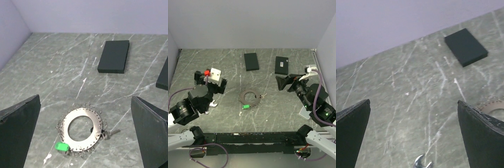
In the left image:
Input: Relative to the gripper, is the silver key located at x=109, y=134 on the left?
Output: Nope.
Input: Does the TCP fall short of the green-tagged key located at x=61, y=146 after 2 in along its heading?
Output: Yep.
Input: Relative to my fingertips, how far to the side is the green-tagged key located at x=61, y=146?
Output: Estimate: 3.4 in to the left.
